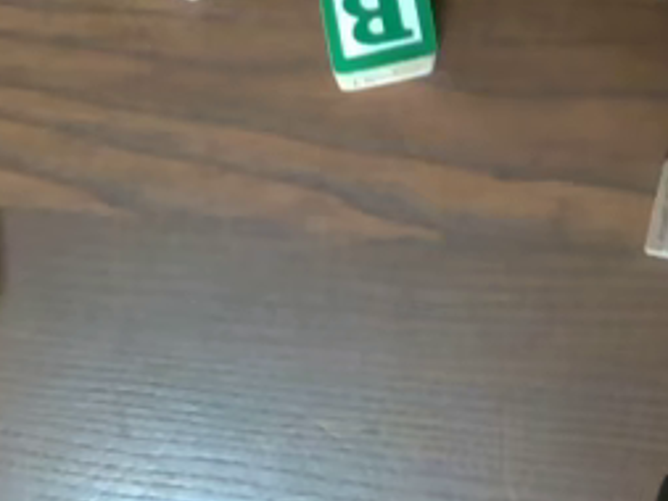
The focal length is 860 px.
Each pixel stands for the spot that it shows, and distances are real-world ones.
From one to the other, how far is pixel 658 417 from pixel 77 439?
18.9cm

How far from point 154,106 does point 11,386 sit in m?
0.113

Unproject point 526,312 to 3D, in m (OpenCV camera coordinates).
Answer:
(0.059, 0.020, 0.284)

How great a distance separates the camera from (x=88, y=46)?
0.291 m

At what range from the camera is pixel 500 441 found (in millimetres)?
284

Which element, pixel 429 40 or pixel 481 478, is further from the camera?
pixel 481 478

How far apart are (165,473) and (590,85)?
0.187 metres

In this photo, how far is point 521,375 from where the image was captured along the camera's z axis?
11.17 inches

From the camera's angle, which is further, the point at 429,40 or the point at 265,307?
the point at 265,307

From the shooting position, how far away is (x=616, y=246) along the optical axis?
0.281 meters

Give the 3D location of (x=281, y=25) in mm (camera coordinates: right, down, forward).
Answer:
(-18, -75, 287)

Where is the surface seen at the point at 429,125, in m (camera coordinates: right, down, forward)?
(0.029, -0.040, 0.284)

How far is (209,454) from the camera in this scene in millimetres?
291

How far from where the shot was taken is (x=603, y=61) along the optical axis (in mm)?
281

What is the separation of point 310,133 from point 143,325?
8.7cm

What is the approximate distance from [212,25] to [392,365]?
0.421ft

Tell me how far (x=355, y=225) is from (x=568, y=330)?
74 mm

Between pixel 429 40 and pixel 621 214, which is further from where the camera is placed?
pixel 621 214

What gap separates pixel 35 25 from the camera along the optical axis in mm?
292

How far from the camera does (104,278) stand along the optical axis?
292 millimetres

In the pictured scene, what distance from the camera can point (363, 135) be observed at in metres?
0.286
